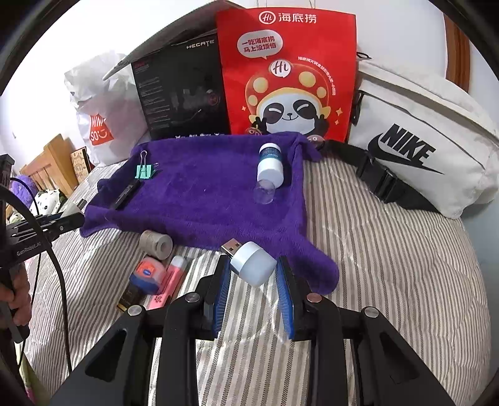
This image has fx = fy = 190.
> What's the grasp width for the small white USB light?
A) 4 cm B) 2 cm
B)
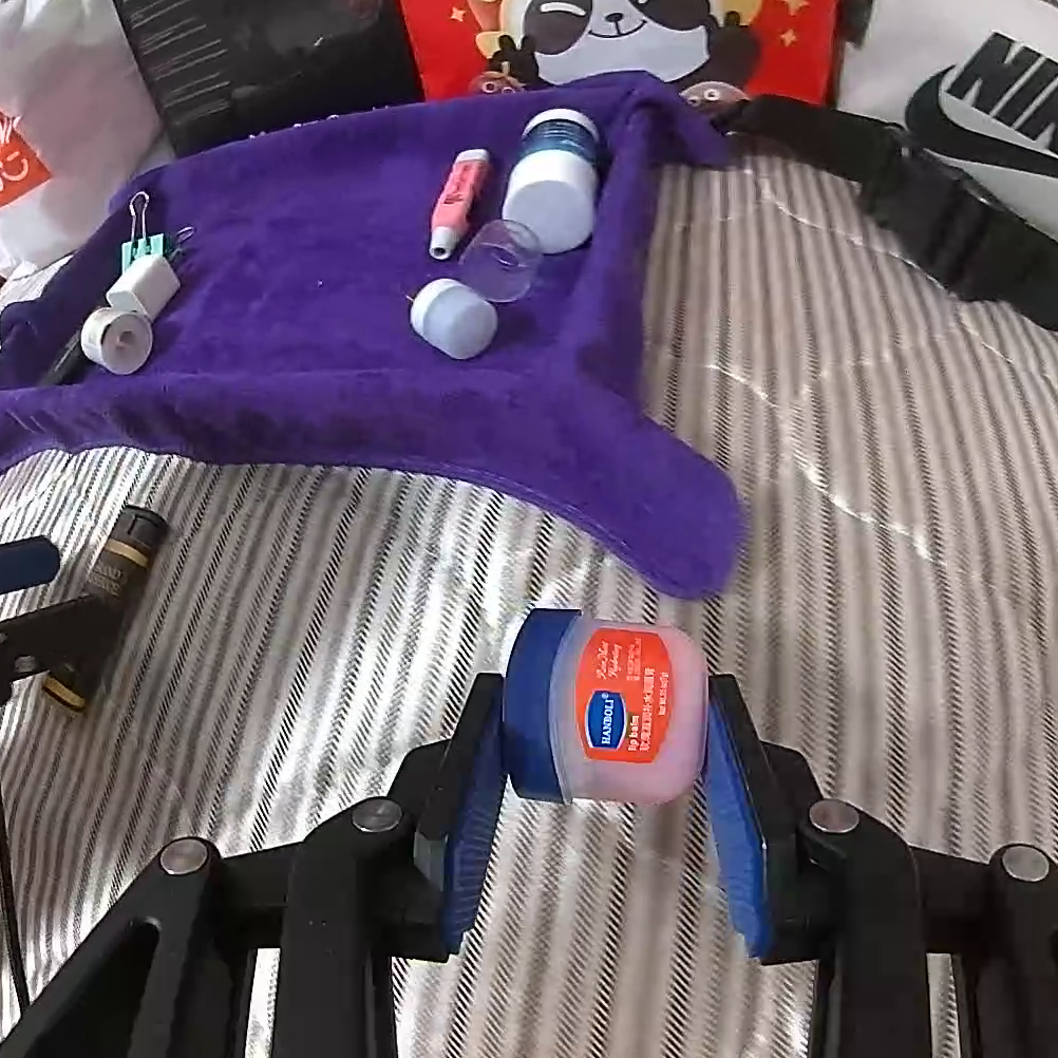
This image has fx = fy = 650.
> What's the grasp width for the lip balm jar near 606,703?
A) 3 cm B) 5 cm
A)
